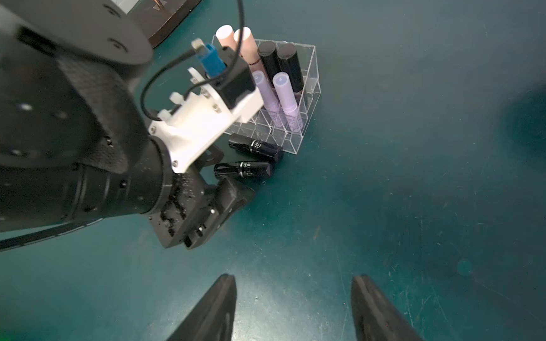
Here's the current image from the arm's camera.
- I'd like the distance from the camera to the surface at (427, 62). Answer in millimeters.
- 275 mm
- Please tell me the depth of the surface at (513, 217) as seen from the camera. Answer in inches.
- 7.5 in
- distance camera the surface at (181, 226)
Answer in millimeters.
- 185 mm
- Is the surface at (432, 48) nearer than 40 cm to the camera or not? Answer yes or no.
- yes
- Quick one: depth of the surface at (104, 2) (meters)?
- 0.092 m
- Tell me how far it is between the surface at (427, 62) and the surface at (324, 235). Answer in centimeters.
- 26.2 cm
